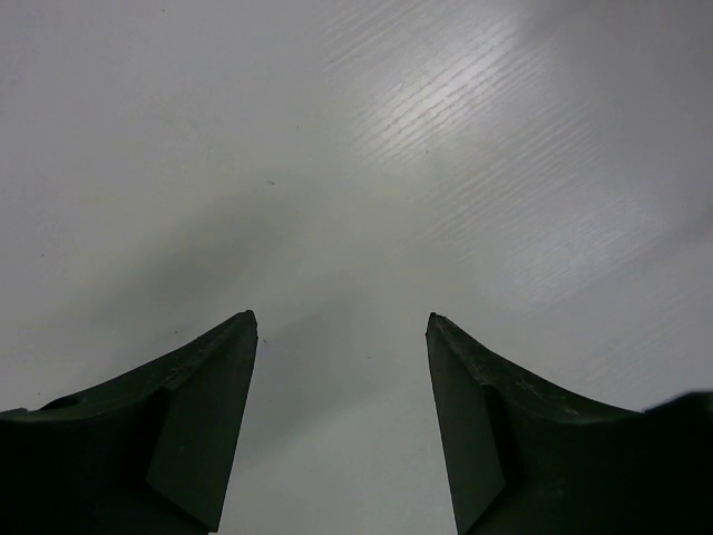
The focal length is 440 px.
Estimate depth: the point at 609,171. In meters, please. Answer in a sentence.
From where the picture was taken, the point at 609,171 is about 0.248 meters away.
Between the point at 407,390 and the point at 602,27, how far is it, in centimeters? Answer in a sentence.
The actual distance between the point at 602,27 and the point at 407,390 is close to 23.2 centimeters.
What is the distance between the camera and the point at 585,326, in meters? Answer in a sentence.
In camera coordinates, the point at 585,326 has a depth of 0.267 meters.
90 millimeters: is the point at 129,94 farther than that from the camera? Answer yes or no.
Yes.
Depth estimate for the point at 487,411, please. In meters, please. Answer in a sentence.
Seen from the camera, the point at 487,411 lies at a depth of 0.080 meters.
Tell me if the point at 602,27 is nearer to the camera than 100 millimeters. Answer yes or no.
No.
